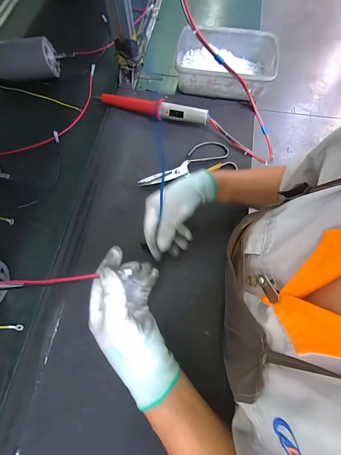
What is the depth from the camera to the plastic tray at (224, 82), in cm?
53.2
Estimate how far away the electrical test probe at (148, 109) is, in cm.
50.7
